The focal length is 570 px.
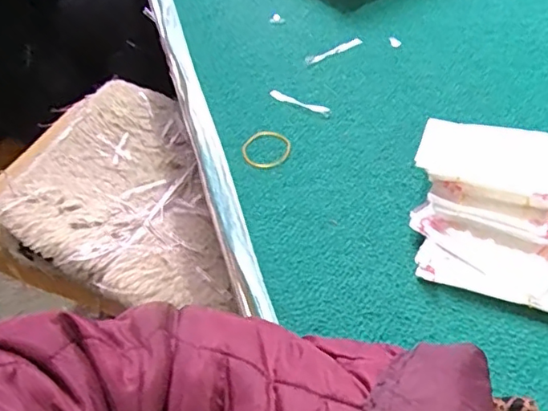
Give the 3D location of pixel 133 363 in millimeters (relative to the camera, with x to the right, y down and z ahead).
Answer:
(-68, 76, 279)

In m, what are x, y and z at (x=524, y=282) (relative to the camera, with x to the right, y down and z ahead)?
(0.162, 0.050, 0.357)

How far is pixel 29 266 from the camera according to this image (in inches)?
27.07

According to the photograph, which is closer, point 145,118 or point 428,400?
point 428,400

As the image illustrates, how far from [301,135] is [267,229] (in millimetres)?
108

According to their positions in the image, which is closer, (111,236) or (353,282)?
(353,282)

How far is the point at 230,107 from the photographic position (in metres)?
0.54

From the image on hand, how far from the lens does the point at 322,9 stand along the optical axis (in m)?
0.65

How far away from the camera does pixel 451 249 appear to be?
15.16 inches

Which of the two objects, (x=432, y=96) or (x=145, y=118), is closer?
(x=432, y=96)

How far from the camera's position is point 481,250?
37.8cm

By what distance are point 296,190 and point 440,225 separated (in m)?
0.12

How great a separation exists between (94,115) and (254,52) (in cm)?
31.7

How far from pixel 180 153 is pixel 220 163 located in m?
0.31

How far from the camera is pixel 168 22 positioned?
660 mm

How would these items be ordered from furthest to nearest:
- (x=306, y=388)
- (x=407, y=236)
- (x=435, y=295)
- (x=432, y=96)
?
(x=432, y=96) → (x=407, y=236) → (x=435, y=295) → (x=306, y=388)

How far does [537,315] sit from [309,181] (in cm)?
19.6

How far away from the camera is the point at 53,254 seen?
0.66 metres

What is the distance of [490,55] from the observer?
54.7 cm

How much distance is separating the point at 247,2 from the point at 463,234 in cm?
42.8

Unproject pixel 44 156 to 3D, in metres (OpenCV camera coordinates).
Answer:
(-0.298, -0.063, 0.758)

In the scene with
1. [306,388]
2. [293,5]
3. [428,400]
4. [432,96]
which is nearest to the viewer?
[428,400]

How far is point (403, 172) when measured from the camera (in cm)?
45.4
